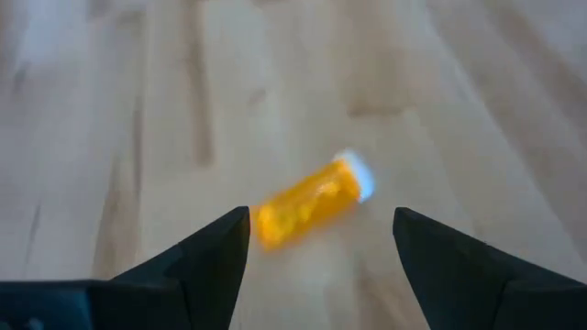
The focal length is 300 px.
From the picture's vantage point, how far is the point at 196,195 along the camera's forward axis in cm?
16.4

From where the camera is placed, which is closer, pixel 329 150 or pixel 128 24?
pixel 329 150

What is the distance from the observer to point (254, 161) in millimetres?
173

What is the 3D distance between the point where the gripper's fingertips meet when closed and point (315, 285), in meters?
0.05

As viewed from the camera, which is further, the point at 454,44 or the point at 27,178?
the point at 454,44

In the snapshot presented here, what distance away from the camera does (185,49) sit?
21.3 centimetres

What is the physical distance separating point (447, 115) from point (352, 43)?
0.277ft

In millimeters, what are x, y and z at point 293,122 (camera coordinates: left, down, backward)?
(2, -28, -186)

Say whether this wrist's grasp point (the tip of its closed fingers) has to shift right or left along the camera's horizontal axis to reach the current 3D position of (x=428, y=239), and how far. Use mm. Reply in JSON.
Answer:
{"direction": "right", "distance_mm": 27}

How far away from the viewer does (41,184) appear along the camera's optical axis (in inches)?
6.56

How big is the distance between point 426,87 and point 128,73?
20.3 centimetres

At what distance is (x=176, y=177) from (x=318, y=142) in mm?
85

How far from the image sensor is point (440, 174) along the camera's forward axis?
17.0cm

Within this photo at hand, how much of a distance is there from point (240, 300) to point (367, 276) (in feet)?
0.20

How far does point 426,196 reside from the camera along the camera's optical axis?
164mm

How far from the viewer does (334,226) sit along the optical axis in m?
0.16

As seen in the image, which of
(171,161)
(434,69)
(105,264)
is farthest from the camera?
(434,69)

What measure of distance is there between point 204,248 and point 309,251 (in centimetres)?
8.7

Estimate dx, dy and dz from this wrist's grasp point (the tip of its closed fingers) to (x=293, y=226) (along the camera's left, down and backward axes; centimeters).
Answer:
(1.1, 1.0, -3.6)

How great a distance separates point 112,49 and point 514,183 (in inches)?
10.94

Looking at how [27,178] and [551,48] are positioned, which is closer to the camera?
[27,178]

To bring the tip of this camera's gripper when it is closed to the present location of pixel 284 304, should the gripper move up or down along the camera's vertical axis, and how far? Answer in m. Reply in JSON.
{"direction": "down", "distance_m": 0.046}

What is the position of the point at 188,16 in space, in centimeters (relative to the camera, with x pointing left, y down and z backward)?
(8.4, -11.7, -22.9)

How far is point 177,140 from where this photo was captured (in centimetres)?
18.0

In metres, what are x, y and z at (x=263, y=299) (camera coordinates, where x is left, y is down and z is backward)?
(0.015, 0.063, -0.141)

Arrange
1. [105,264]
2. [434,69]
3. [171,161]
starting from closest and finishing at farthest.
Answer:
[105,264], [171,161], [434,69]

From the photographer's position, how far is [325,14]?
0.755 ft
